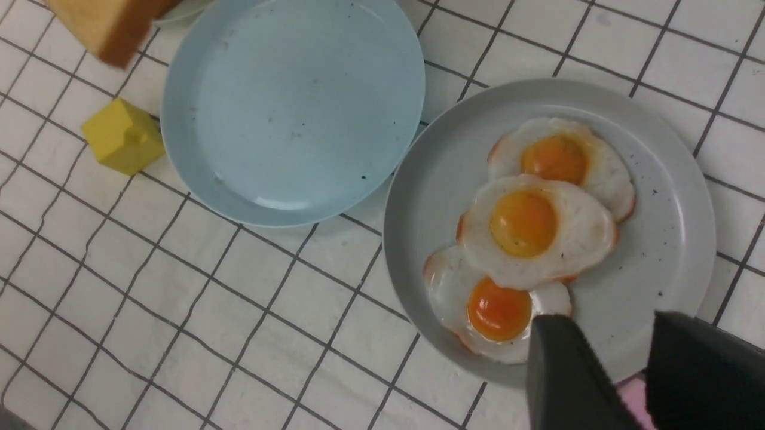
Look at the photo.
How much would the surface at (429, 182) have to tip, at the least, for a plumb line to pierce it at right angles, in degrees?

Around 26 deg

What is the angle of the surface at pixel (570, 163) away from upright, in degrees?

Around 84 deg

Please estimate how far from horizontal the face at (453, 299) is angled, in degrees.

Around 4 deg

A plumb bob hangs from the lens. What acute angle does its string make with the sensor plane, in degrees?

Around 71 deg

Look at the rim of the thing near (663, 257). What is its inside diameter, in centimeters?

Around 17.0 centimetres

